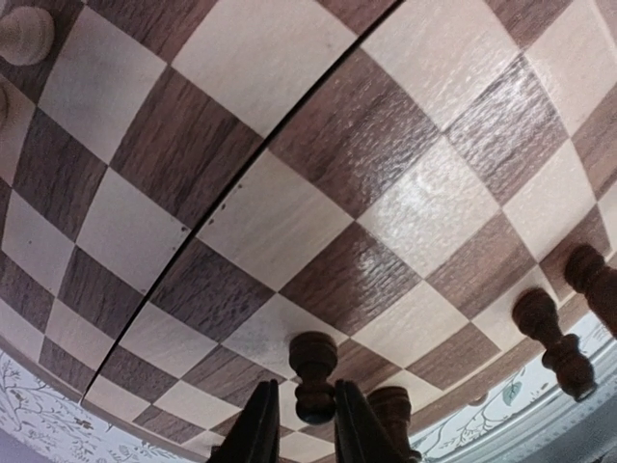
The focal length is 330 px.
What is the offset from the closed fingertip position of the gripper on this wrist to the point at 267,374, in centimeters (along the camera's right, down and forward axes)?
(-1.4, 0.1, 1.7)

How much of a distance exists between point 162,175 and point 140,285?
0.124 feet

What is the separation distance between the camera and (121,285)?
0.091 meters

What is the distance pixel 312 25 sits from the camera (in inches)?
2.37

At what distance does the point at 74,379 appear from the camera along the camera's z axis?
118 millimetres

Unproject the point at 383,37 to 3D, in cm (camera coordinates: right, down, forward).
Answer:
(1.6, -4.1, 6.1)

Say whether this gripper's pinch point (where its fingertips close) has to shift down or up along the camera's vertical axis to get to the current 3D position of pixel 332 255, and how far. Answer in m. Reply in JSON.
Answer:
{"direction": "up", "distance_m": 0.044}

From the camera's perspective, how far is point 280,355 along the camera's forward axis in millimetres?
105

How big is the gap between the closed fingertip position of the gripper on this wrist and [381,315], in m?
0.034

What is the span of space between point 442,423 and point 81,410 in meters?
0.260

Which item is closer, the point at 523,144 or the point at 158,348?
the point at 523,144

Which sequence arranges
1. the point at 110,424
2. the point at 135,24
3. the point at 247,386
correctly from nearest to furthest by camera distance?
1. the point at 135,24
2. the point at 247,386
3. the point at 110,424

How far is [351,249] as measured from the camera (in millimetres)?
86

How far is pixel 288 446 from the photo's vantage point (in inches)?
5.50

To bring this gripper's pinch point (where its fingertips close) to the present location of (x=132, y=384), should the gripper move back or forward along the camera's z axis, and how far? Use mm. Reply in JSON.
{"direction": "forward", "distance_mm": 22}

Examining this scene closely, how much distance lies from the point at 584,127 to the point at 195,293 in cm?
12.5

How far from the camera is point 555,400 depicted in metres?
0.186

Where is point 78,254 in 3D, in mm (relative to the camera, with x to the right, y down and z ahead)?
(-71, 8, 85)

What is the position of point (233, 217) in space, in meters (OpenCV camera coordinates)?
(-0.018, -0.002, 0.081)

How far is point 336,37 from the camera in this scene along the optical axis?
0.201 feet

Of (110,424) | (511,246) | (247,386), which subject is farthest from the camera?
(110,424)

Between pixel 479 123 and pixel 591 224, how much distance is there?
63 mm

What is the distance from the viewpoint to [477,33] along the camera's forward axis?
0.060 m

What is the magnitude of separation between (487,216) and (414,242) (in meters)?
0.023

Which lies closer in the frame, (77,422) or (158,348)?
(158,348)

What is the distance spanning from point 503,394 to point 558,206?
15.6cm

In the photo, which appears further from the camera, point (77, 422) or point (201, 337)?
point (77, 422)
